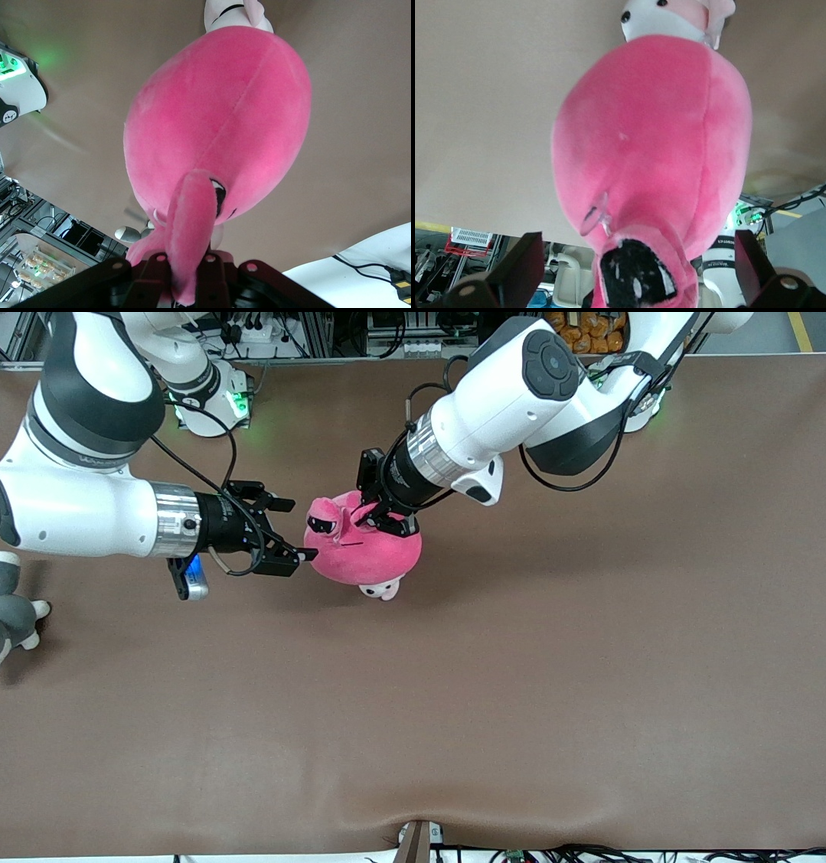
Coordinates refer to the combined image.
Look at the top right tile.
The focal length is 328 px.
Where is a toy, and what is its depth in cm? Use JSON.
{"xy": [651, 133], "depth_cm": 20.2}
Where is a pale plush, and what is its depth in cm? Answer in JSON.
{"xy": [673, 6], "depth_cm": 34.8}
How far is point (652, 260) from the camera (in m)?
0.152
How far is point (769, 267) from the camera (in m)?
0.115
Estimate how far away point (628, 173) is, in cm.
19.2
